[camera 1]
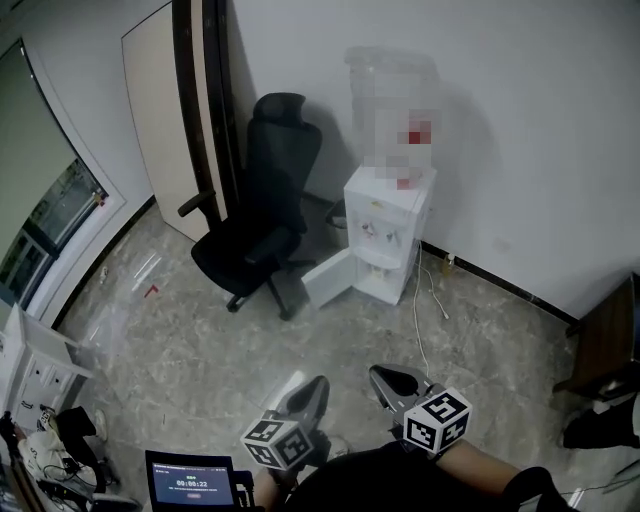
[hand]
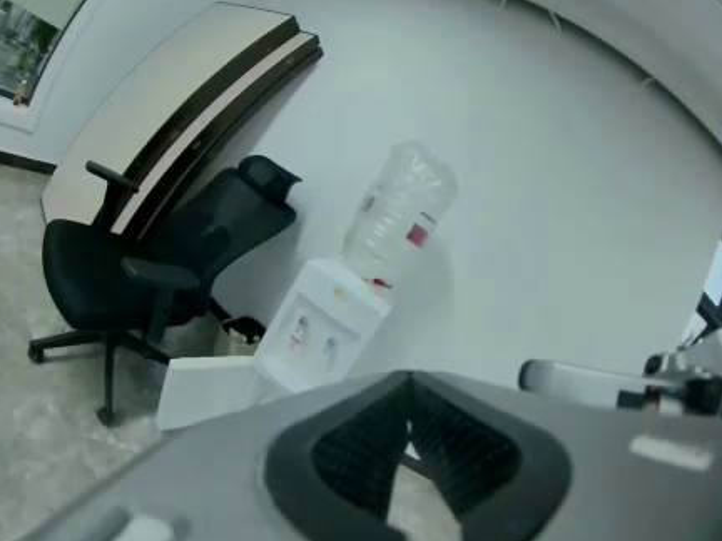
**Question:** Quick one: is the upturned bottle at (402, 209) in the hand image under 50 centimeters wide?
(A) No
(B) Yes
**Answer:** B

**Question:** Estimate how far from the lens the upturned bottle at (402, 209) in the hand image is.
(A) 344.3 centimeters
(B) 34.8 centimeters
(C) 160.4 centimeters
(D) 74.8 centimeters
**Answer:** D

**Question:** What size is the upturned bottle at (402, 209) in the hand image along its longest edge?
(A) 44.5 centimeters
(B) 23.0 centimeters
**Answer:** A

